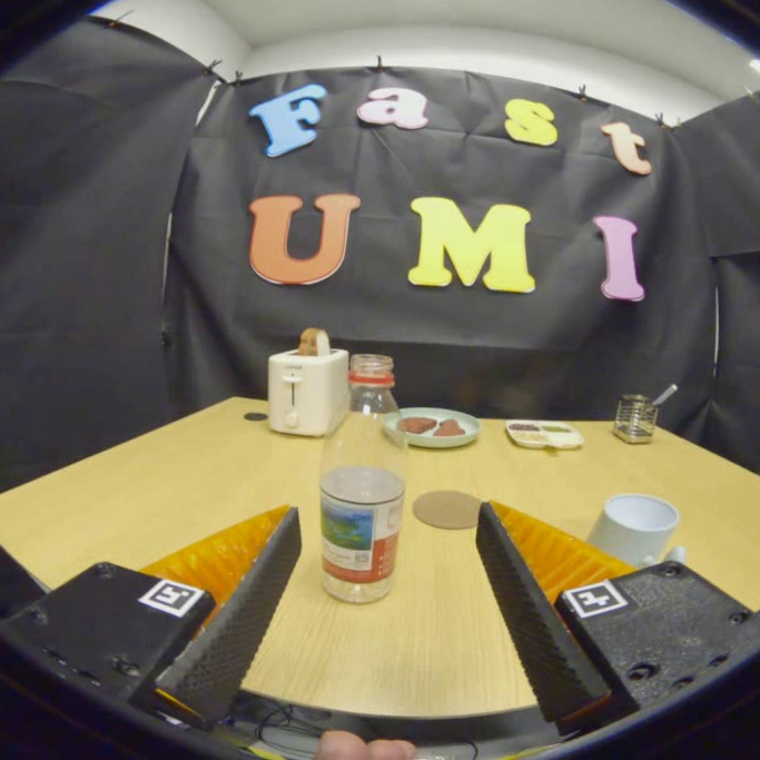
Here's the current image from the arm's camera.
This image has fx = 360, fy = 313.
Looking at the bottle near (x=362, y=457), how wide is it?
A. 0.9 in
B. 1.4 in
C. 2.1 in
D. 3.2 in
C
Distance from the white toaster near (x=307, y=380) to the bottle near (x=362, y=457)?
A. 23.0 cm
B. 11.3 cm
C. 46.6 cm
C
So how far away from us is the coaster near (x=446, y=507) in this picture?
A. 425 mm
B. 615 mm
A
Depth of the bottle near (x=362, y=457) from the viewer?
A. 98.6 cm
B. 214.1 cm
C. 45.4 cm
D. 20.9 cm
D
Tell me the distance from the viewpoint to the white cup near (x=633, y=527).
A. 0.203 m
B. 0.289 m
A
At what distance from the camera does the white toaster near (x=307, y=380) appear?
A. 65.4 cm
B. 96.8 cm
A
